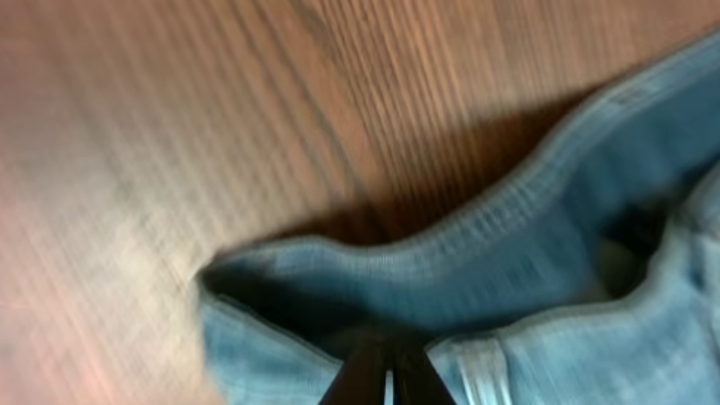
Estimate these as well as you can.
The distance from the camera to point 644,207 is 16.8 centimeters.
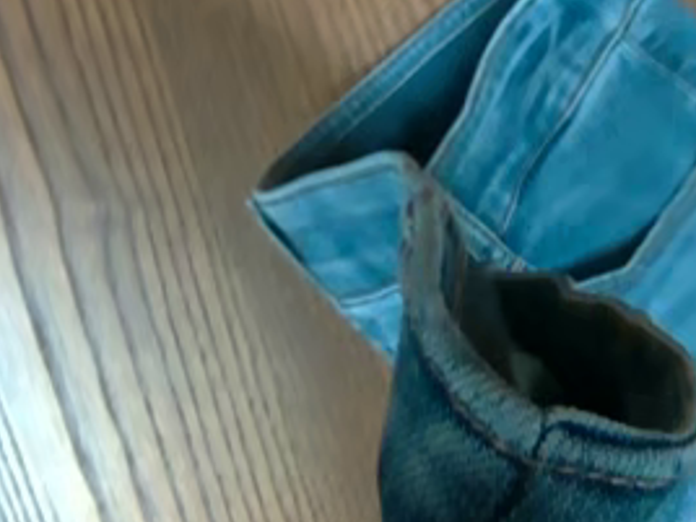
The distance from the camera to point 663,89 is 29.2 centimeters.
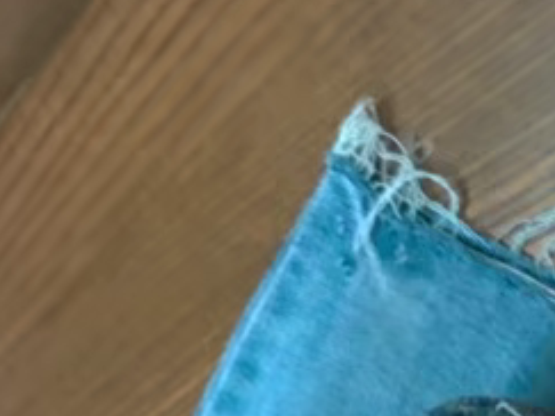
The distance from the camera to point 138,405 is 27.8 centimeters.
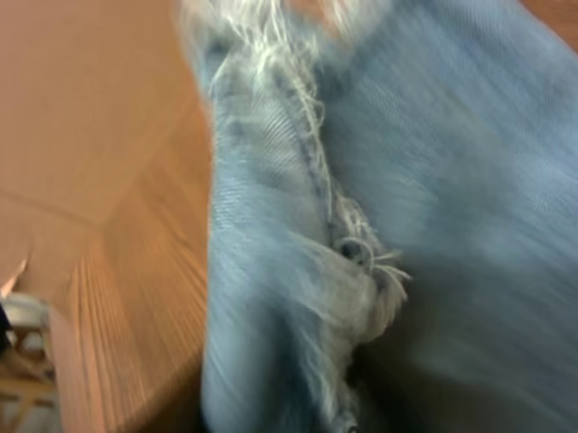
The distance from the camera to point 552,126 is 23.0 centimeters.
